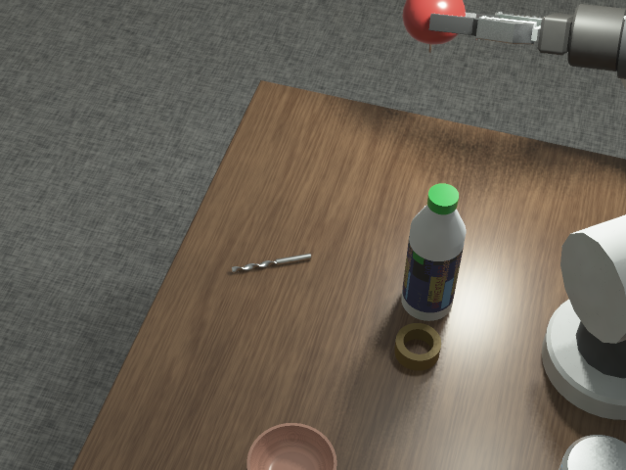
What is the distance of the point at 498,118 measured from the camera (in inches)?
90.48

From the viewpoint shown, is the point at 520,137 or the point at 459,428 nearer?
the point at 459,428

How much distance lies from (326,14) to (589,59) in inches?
51.93

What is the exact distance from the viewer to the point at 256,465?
1.082m

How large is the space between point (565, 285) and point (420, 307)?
17.2cm

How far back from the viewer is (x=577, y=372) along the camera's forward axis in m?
1.132

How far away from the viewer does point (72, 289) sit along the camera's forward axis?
6.558 feet

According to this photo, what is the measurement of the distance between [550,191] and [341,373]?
14.33 inches

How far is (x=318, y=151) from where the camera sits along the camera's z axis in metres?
1.376

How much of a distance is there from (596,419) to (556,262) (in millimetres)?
204

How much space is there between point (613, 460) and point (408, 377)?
251mm

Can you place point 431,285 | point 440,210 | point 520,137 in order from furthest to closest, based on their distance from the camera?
point 520,137 > point 431,285 > point 440,210

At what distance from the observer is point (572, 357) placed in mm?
1144

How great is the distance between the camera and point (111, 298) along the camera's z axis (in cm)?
198.8

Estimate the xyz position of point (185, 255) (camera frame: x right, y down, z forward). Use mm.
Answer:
(-145, 23, 1267)

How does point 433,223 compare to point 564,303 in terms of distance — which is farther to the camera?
point 564,303

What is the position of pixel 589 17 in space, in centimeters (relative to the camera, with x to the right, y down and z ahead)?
(30.7, -24.2, 124.2)

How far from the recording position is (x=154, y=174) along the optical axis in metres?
2.182

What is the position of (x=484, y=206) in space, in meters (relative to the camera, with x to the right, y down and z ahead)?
(0.203, -0.034, 1.322)

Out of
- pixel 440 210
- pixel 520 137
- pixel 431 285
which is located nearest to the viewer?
pixel 440 210

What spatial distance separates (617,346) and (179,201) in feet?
3.926

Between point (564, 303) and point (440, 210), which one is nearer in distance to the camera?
point (440, 210)

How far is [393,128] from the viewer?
1403mm
